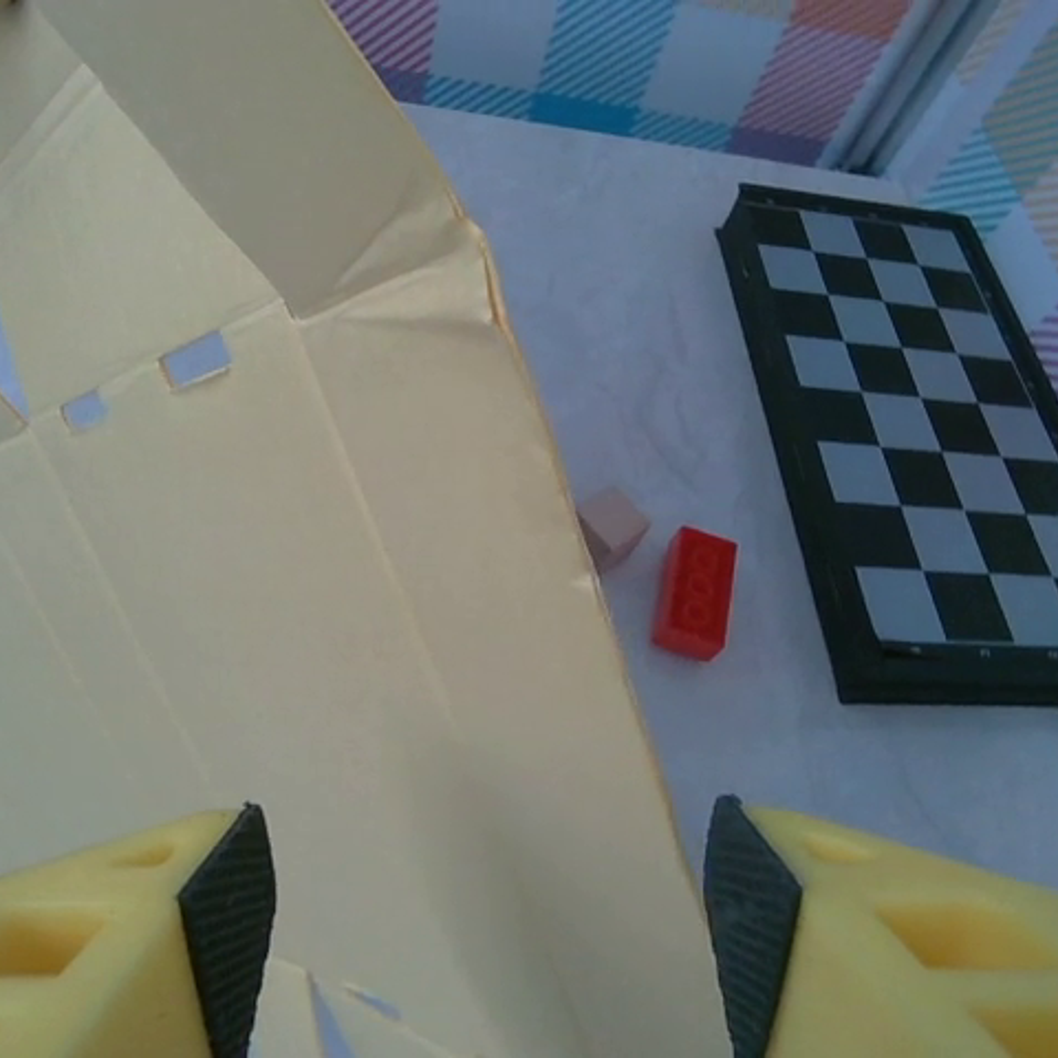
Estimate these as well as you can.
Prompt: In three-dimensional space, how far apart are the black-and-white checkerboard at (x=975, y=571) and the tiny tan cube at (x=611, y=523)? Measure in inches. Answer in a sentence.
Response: The distance from the black-and-white checkerboard at (x=975, y=571) to the tiny tan cube at (x=611, y=523) is 7.8 in.

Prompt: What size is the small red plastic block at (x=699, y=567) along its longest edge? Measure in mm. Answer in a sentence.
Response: The longest side of the small red plastic block at (x=699, y=567) is approximately 68 mm.

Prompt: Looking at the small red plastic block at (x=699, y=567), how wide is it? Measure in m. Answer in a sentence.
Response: The real width of the small red plastic block at (x=699, y=567) is roughly 0.036 m.

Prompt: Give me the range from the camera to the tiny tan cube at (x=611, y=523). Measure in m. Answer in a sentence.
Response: The tiny tan cube at (x=611, y=523) appears at a camera distance of 0.439 m.

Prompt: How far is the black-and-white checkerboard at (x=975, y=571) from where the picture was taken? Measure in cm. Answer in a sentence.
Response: Relative to the camera, the black-and-white checkerboard at (x=975, y=571) sits at a depth of 45.4 cm.

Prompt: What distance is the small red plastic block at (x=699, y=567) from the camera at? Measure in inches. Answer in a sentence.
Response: In camera coordinates, the small red plastic block at (x=699, y=567) has a depth of 17.5 in.

